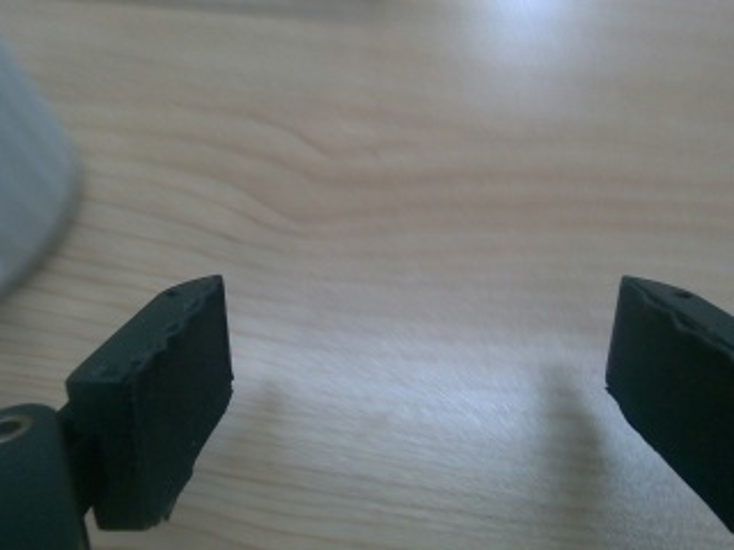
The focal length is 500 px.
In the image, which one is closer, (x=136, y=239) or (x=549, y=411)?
(x=549, y=411)

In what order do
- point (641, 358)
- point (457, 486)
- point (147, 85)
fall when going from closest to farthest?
point (641, 358), point (457, 486), point (147, 85)

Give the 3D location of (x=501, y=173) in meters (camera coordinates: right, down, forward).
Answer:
(0.040, -0.030, 0.147)

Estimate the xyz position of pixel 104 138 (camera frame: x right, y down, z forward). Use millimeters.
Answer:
(-84, -44, 160)

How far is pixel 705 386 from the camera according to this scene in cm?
6.9

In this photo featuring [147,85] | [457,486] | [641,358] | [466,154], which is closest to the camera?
[641,358]

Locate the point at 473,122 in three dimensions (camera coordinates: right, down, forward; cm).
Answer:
(3.4, -4.8, 15.7)

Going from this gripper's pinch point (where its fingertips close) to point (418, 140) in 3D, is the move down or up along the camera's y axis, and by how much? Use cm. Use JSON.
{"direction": "up", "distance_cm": 4.8}

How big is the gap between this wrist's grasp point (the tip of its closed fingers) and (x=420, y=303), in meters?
0.02

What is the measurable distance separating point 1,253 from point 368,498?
0.11m

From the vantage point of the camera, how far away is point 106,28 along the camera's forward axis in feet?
0.62

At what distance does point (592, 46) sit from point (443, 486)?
15.5 centimetres

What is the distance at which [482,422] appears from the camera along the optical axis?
0.11 meters

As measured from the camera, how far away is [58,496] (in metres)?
0.05

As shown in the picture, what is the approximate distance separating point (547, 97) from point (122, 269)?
0.14 metres

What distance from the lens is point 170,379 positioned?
0.227 feet

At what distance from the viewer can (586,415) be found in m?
0.11

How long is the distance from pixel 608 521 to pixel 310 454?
0.208 ft

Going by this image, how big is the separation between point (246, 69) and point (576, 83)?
0.11m

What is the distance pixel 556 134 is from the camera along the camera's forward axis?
153 mm

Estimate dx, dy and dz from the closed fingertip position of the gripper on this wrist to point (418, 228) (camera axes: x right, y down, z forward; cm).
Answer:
(0.4, -1.9, 2.7)

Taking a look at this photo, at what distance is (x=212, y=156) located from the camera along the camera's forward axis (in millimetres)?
155

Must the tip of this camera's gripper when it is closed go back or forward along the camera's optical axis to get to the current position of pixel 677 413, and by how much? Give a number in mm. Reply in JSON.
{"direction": "back", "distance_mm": 37}

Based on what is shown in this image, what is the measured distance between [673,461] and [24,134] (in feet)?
0.51

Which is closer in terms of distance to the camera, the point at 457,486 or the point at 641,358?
the point at 641,358

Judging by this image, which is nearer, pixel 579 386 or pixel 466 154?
pixel 579 386

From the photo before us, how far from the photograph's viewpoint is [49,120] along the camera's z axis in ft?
0.46
